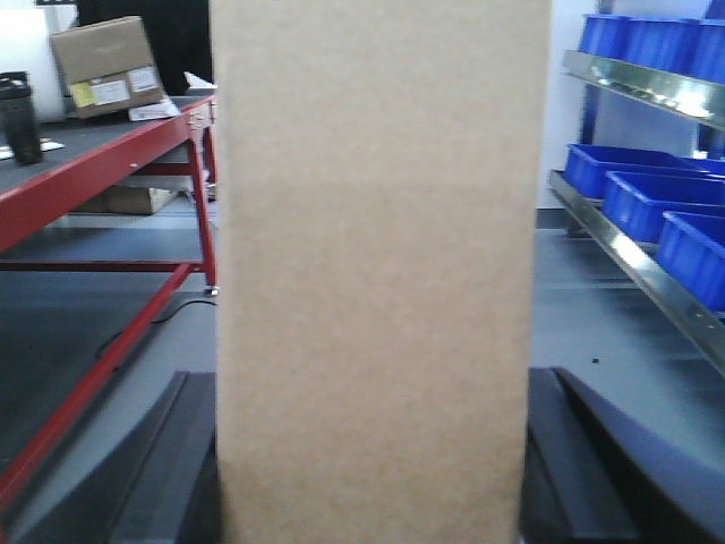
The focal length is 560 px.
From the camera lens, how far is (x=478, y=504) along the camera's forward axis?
0.309ft

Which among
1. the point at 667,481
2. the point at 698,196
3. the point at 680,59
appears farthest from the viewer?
the point at 698,196

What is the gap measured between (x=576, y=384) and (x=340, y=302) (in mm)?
44

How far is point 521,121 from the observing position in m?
0.081

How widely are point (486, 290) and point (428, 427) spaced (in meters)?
0.025

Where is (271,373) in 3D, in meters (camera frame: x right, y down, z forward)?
(-0.014, 0.019, 0.089)

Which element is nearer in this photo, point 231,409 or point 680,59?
point 231,409

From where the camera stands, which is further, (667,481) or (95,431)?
(95,431)

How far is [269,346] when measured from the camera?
0.287 feet

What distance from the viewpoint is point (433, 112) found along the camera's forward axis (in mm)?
81

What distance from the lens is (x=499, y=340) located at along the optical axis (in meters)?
0.087

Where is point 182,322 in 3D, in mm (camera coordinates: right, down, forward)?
(-616, 239, 1938)

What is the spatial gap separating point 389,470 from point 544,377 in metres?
0.031

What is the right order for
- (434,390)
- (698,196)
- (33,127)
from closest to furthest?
(434,390) < (33,127) < (698,196)

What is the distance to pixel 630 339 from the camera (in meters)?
1.774

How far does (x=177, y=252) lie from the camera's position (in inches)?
94.60

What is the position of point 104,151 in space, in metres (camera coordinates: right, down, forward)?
(-0.616, -0.245, 1.355)

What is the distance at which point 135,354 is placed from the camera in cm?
176.5

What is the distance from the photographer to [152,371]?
1.691m

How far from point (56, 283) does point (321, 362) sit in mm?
2438

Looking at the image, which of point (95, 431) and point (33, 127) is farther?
point (95, 431)

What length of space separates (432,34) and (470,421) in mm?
61

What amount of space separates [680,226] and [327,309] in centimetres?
149.3
